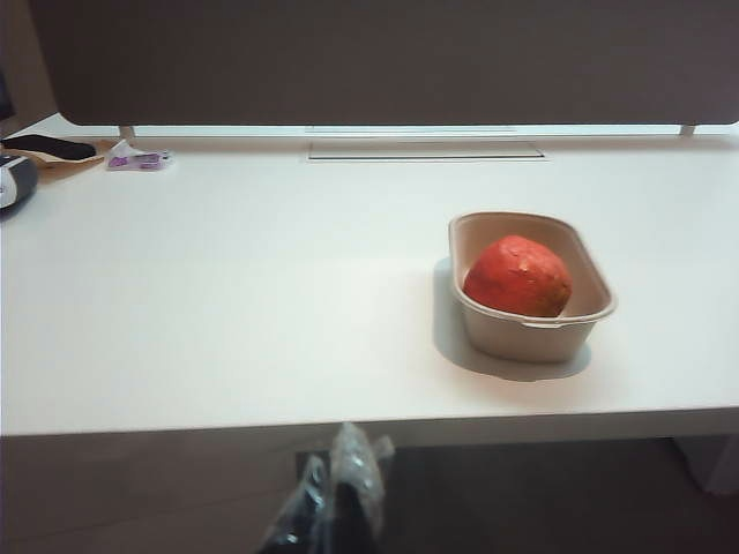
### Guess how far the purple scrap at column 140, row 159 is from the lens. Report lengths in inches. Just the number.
30.4

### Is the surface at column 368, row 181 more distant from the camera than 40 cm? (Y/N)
Y.

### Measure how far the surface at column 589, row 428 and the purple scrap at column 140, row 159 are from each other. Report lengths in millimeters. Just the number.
705

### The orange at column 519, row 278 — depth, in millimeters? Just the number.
354

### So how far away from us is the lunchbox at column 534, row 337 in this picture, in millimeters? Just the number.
346

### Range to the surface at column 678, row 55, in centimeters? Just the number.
88.8

